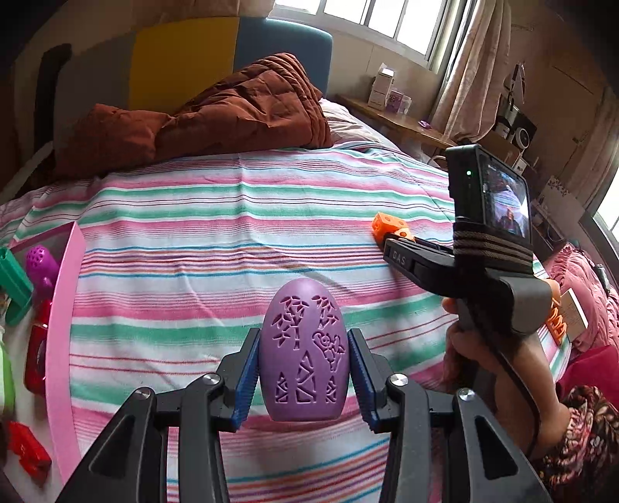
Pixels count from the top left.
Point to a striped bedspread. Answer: x=232, y=217
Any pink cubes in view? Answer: No
